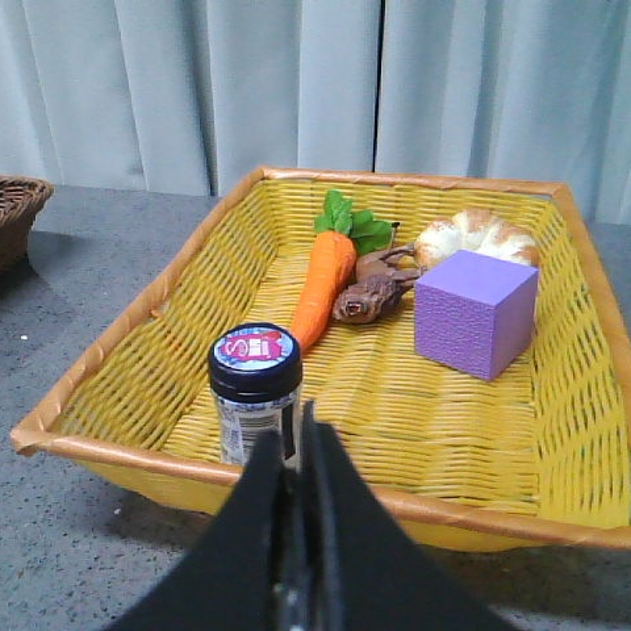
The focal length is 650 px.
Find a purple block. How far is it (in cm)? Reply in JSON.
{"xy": [475, 299], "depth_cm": 40.9}
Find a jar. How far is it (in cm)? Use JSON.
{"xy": [255, 368], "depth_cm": 31.3}
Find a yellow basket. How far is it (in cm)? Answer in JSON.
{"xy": [513, 460], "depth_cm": 36.5}
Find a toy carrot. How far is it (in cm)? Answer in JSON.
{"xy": [349, 235], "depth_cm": 56.3}
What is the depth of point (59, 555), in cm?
32.5
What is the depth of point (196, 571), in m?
0.07
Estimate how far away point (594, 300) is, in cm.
39.8
